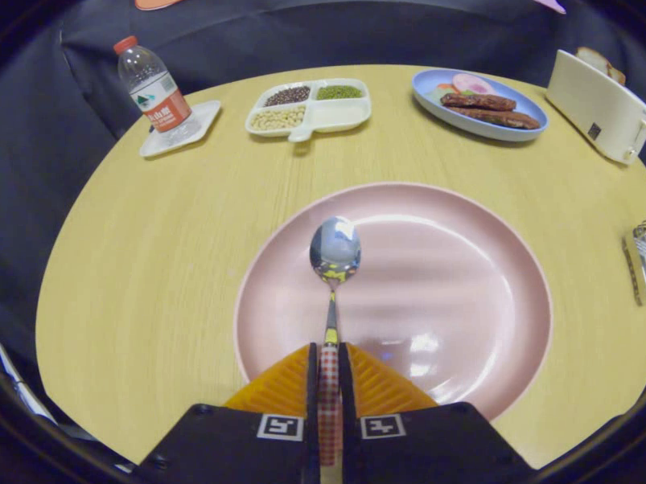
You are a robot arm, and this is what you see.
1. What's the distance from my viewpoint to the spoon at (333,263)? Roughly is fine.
7 in
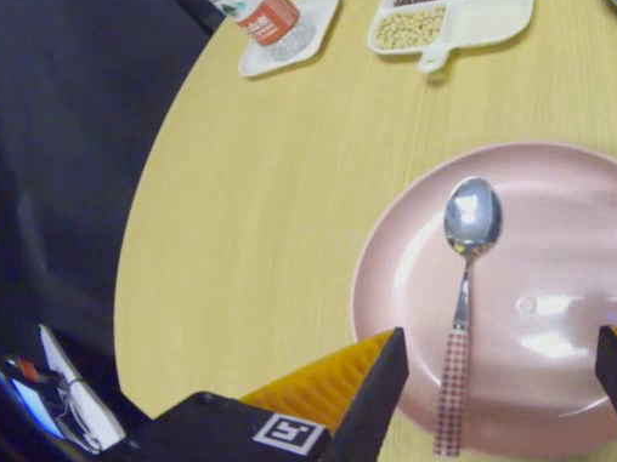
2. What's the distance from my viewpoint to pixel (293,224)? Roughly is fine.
13 in
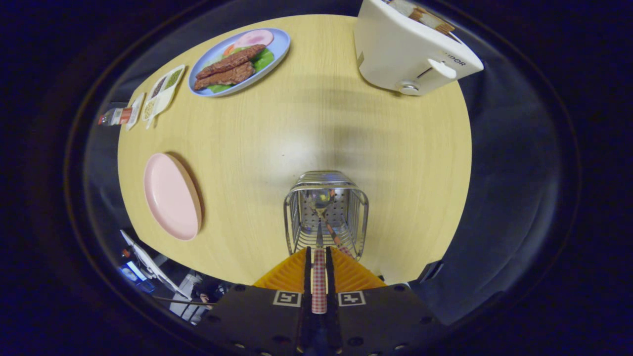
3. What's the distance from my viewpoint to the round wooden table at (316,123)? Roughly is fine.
9 in
